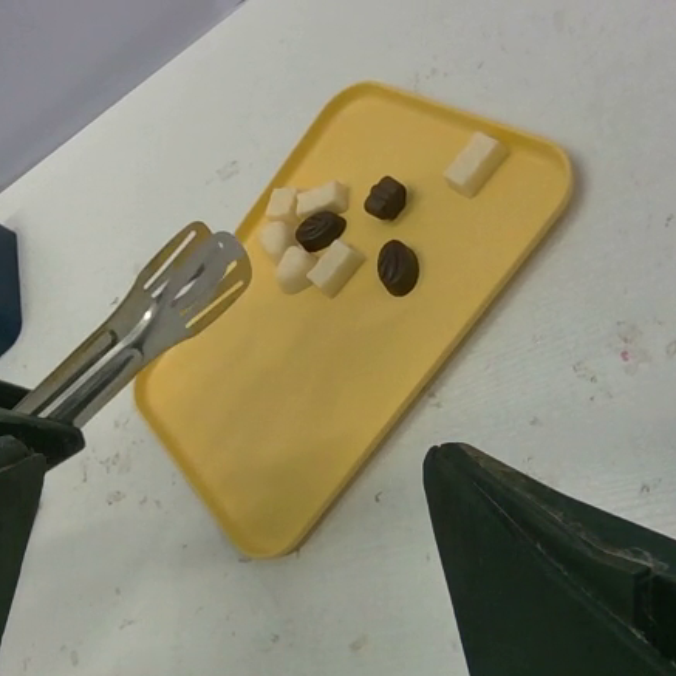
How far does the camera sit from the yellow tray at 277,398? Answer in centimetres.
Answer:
46.1 cm
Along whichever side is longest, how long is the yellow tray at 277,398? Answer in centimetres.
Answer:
30.9 cm
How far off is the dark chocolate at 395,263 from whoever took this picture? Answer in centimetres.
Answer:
41.5 cm
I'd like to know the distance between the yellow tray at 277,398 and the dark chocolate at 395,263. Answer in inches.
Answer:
4.7 in
